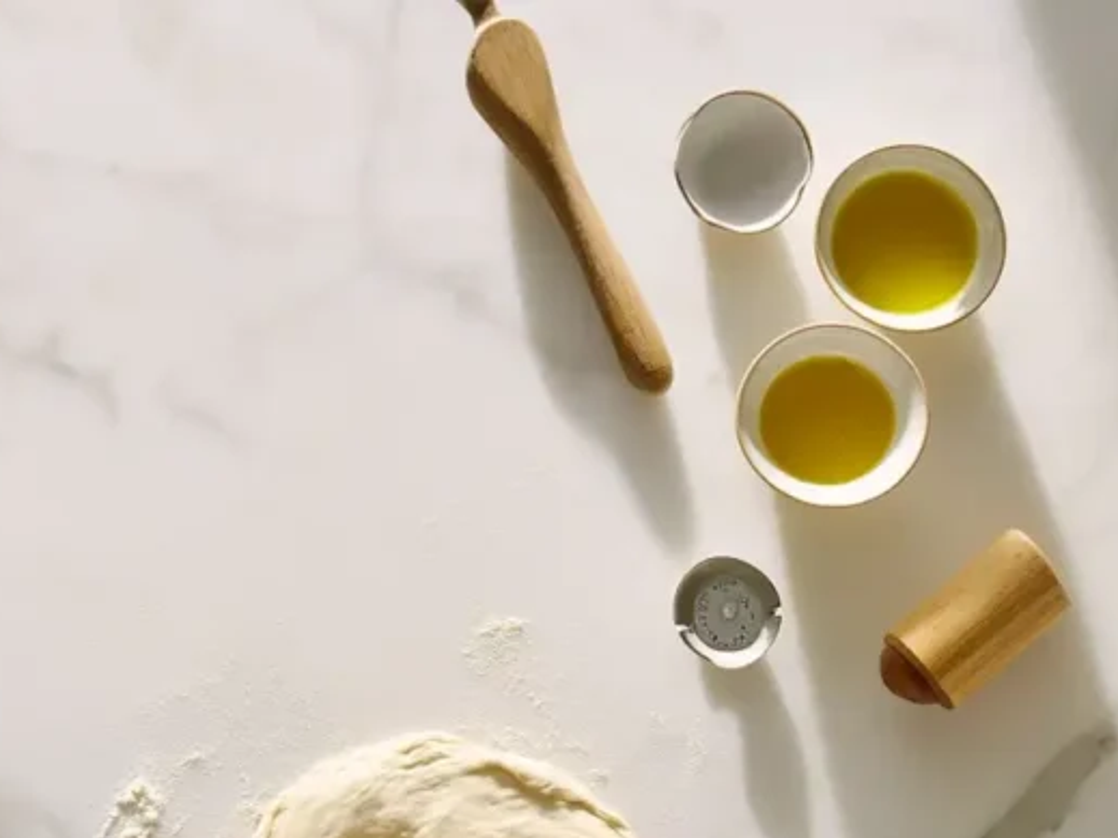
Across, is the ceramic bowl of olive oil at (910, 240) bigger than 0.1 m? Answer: Nope.
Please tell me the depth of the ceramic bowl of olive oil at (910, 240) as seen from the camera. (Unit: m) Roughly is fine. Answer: It's about 1.19 m away.
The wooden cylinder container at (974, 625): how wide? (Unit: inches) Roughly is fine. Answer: I'd put it at 2 in.
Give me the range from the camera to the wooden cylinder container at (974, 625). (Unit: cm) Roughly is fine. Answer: The wooden cylinder container at (974, 625) sits about 114 cm away.
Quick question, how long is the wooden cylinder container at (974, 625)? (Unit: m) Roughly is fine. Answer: Roughly 0.09 m.
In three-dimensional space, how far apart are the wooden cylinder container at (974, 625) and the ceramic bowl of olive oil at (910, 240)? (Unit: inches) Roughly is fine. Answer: roughly 7 in
